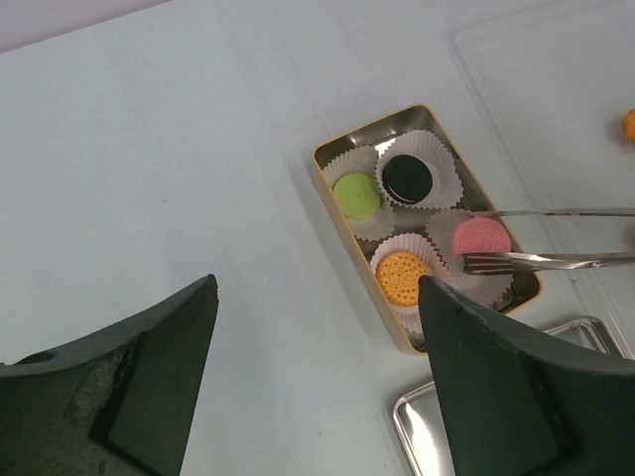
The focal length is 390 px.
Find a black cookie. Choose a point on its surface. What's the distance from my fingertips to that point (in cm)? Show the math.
Where the fingertips would meet: at (316, 287), depth ≈ 14.9 cm
Black cookie: at (407, 178), depth ≈ 34.9 cm
Ahead = object depth - fingertip depth = 34.9 - 14.9 = 20.0 cm
Right of the fingertips ≈ 8.0 cm
Down from the fingertips ≈ -7.5 cm
Distance = √(ahead² + right² + down²) = √(20.0² + 8.0² + (-7.5)²) = 22.8 cm
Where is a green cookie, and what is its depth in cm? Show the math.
Pixel: (355, 190)
Edge pixels: (348, 175), (368, 216)
Size in pixels = √((368 - 348)² + (216 - 175)²) = 46 px
Physical size ≈ 4.3 cm
Depth = focal length · physical size / size in pixels = 390 · 4.3 / 46 = 36.5 cm
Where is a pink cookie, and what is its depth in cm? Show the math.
Pixel: (477, 235)
Edge pixels: (452, 237), (507, 233)
Size in pixels = √((507 - 452)² + (237 - 233)²) = 55 px
Physical size ≈ 4.4 cm
Depth = focal length · physical size / size in pixels = 390 · 4.4 / 55 = 31.2 cm
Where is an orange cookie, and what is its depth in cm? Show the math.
Pixel: (400, 270)
Edge pixels: (389, 301), (411, 252)
Size in pixels = √((411 - 389)² + (301 - 252)²) = 54 px
Physical size ≈ 4.7 cm
Depth = focal length · physical size / size in pixels = 390 · 4.7 / 54 = 33.9 cm
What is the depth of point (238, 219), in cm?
36.2
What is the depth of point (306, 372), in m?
0.322
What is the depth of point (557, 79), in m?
0.400
